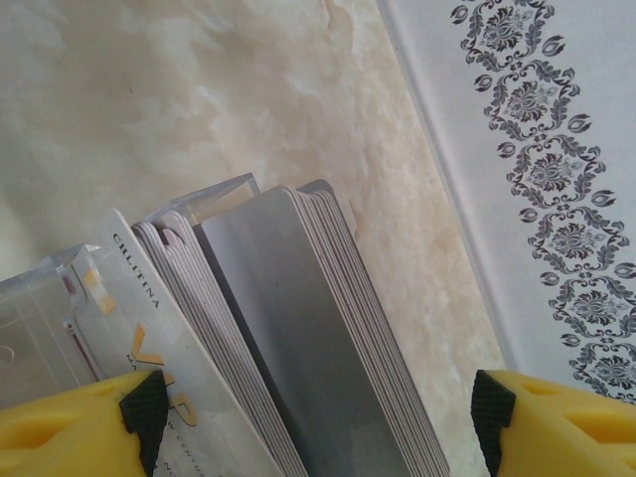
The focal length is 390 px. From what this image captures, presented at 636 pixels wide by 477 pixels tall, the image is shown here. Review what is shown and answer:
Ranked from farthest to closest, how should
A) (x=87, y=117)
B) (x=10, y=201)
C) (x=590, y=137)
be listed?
1. (x=590, y=137)
2. (x=87, y=117)
3. (x=10, y=201)

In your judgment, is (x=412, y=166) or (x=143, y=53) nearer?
(x=143, y=53)

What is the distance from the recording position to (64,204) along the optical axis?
16.1 centimetres

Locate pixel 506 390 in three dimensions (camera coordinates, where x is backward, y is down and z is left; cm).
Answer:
(-7.8, 3.0, -3.8)

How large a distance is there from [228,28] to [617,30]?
0.255 m

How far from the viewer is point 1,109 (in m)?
0.154

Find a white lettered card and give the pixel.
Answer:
(149, 328)

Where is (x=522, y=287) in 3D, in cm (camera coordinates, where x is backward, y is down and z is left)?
(-35.6, 4.1, -18.7)

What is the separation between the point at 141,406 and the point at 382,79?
0.296m

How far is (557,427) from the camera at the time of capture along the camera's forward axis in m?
0.064

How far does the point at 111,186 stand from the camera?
17.4 cm

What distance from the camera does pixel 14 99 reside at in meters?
0.157

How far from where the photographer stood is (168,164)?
192mm

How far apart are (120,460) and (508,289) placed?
0.357 m

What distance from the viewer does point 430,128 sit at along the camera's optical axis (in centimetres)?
34.2

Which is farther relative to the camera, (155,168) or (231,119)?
(231,119)

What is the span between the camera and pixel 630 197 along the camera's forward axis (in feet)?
0.926

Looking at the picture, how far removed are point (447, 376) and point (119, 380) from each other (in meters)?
0.265
